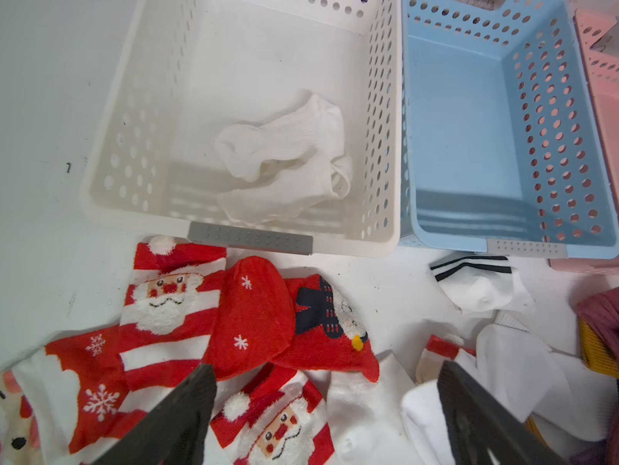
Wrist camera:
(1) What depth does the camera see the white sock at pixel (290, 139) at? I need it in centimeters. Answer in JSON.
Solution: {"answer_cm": 24.4}
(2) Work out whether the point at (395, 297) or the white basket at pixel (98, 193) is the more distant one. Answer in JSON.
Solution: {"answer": "point at (395, 297)"}
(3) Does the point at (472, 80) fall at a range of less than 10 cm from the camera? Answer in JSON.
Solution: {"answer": false}
